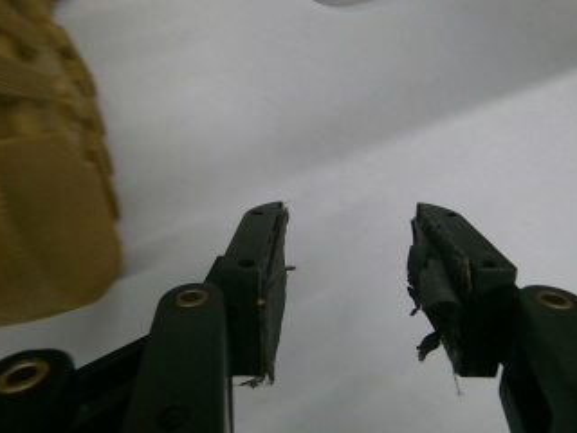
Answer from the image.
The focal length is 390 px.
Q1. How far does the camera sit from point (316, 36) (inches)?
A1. Roughly 7.5 in.

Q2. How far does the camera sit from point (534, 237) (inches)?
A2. Roughly 6.7 in.

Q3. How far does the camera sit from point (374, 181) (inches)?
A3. Roughly 6.7 in.

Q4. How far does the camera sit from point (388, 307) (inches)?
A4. Roughly 6.0 in.

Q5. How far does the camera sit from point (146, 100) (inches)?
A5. Roughly 6.7 in.

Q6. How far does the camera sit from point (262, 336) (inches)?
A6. Roughly 3.1 in.

